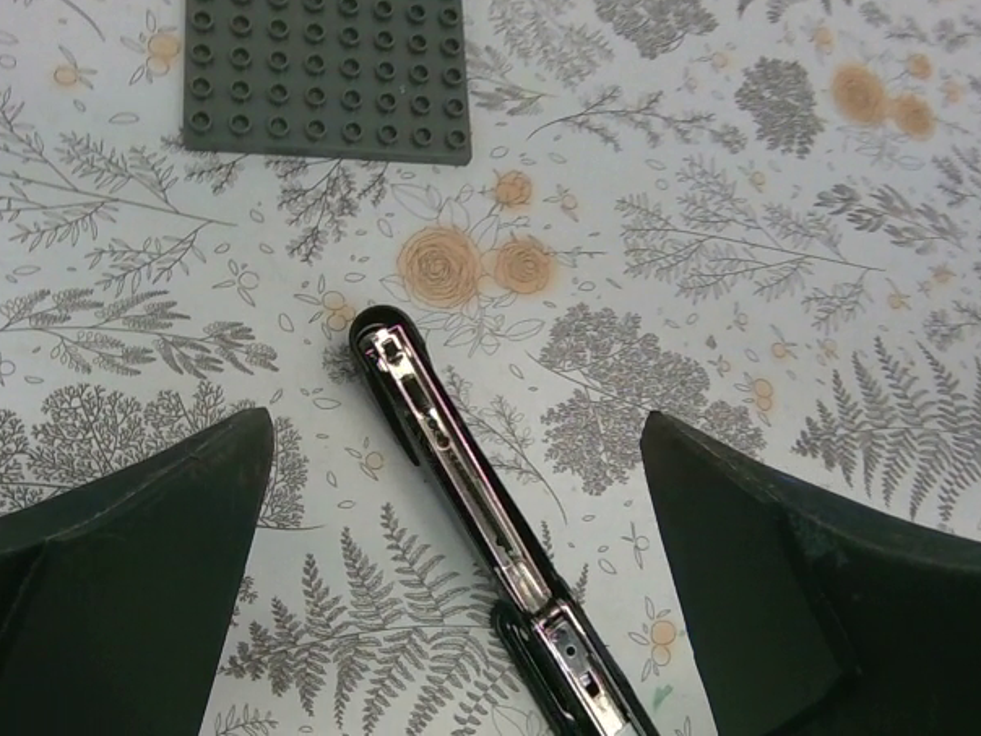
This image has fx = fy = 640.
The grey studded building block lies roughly 22 cm from the fingertips.
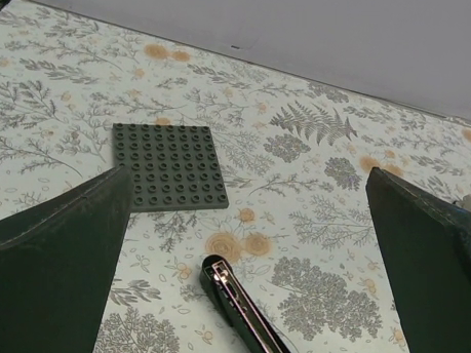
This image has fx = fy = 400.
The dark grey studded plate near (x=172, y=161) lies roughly 36 cm from the fingertips.
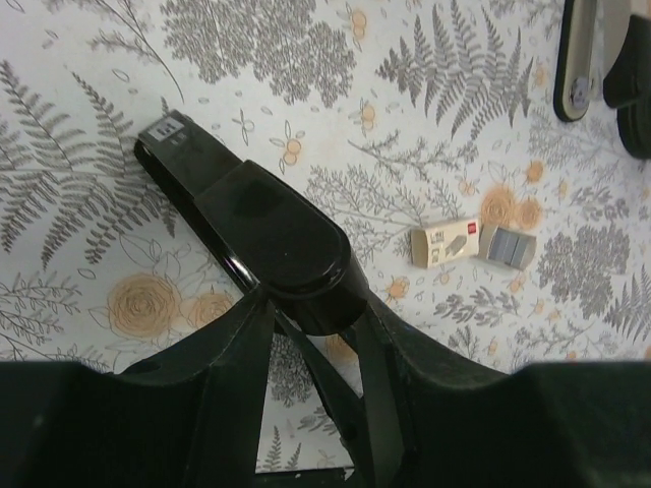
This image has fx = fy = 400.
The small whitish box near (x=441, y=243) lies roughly 18 cm from the fingertips.
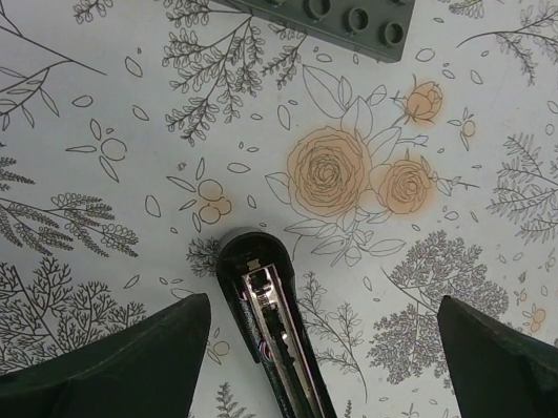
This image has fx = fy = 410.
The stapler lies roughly 3 cm from the fingertips.
